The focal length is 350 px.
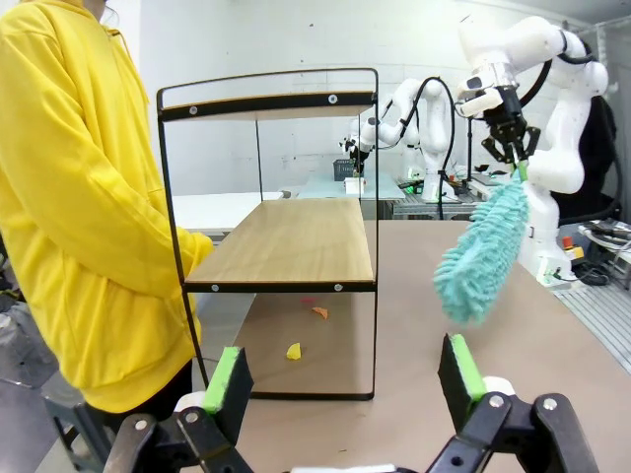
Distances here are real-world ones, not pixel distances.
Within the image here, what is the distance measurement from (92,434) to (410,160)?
2826mm

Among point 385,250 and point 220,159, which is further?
point 220,159

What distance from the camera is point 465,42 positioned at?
21.80 inches

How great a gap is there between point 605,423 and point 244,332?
53.7cm

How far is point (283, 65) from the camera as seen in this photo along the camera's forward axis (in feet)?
10.585

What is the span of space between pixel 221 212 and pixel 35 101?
1127 mm

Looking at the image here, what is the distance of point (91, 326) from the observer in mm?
387

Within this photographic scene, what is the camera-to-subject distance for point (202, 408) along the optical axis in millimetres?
97

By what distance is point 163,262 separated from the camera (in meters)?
0.404

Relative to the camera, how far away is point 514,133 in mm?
550

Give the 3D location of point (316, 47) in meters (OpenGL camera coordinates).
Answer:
(-0.060, 2.073, -3.152)

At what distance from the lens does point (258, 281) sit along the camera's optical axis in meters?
0.354

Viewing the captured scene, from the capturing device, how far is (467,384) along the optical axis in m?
0.104

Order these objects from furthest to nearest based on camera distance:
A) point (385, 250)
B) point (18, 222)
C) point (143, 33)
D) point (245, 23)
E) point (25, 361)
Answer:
point (245, 23)
point (143, 33)
point (25, 361)
point (385, 250)
point (18, 222)

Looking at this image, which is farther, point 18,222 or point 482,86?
point 482,86

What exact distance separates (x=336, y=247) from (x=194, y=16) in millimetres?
2719

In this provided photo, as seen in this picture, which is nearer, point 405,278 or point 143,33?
point 405,278

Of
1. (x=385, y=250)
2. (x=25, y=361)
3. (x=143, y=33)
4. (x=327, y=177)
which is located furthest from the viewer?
(x=327, y=177)

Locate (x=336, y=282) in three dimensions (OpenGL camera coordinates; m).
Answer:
(0.013, -0.027, -0.347)

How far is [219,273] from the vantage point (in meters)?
0.374

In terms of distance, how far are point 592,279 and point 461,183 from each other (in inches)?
63.89

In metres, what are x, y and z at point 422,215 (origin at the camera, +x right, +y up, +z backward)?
(0.581, 0.232, -2.015)

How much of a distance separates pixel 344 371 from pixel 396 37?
359.2 cm
